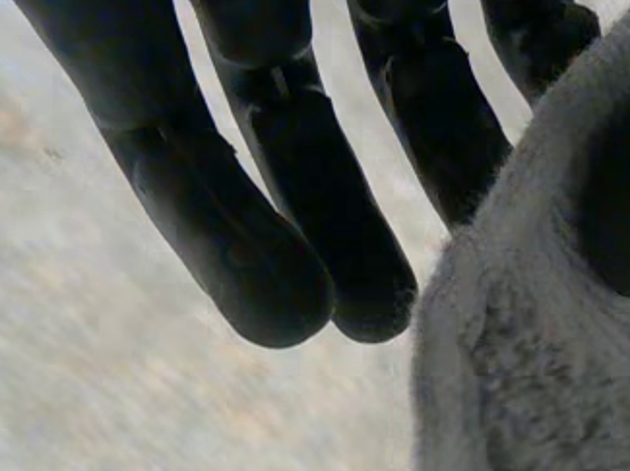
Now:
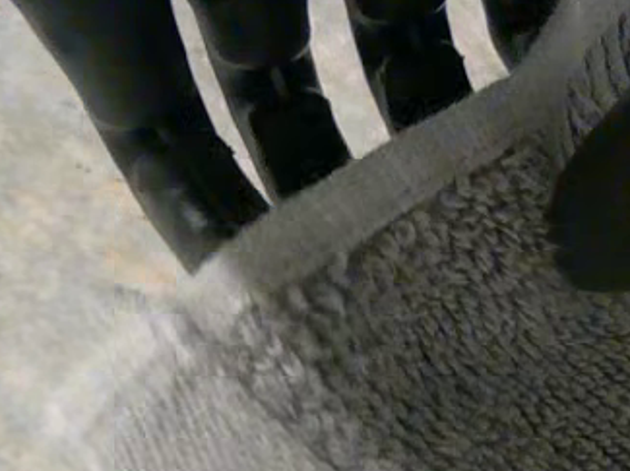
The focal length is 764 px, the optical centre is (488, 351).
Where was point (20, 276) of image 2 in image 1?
[138, 425]
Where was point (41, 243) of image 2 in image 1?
[160, 395]
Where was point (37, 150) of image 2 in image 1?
[164, 312]
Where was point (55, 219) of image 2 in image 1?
[173, 374]
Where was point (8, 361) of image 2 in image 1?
out of view
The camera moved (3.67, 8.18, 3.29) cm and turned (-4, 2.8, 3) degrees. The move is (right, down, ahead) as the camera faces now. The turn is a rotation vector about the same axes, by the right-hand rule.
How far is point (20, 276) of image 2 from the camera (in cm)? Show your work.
Same point in image 1: (138, 425)
Lens distortion: small
Corrected for the turn = (138, 425) rotated by (4, -2.8, -3) degrees = (97, 392)
Disparity in y = 392 − 276 = 116 px
Pixels from centre = 392 − 351 = 41 px
Depth = (focal length × move down − pixels from centre × move ahead) ÷ disparity = (764 × 8.18 − 41 × 3.29) ÷ 116 = (6249.52 − 134.89) ÷ 116 = 6114.63 ÷ 116 = 52.7 cm
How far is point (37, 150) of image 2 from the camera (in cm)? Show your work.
Same point in image 1: (164, 312)
Lens distortion: small
Corrected for the turn = (164, 312) rotated by (4, -2.8, -3) degrees = (114, 275)
Disparity in y = 275 − 150 = 125 px
Pixels from centre = 275 − 351 = -76 px
Depth = (focal length × move down − pixels from centre × move ahead) ÷ disparity = (764 × 8.18 − (-76) × 3.29) ÷ 125 = (6249.52 − (-250.04)) ÷ 125 = 6499.56 ÷ 125 = 52.0 cm
